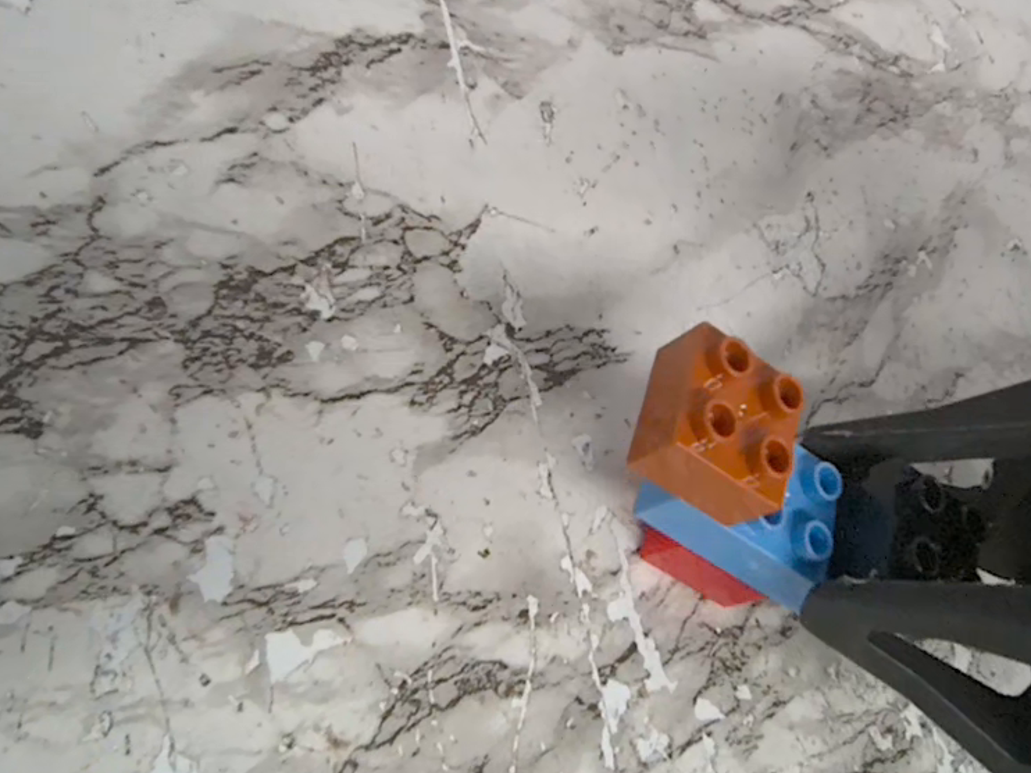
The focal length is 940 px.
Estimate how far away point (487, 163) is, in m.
0.274
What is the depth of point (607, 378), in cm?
27.3
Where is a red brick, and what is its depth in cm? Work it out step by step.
Location: (698, 569)
Edges: (642, 542), (747, 606)
Size in the image = sqrt((747 - 642)^2 + (606 - 542)^2) = 123 px
Real size: about 3.5 cm
Depth = focal length * real size / size in the image = 940 * 3.5 / 123 = 26.7 cm
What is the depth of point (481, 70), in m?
0.284
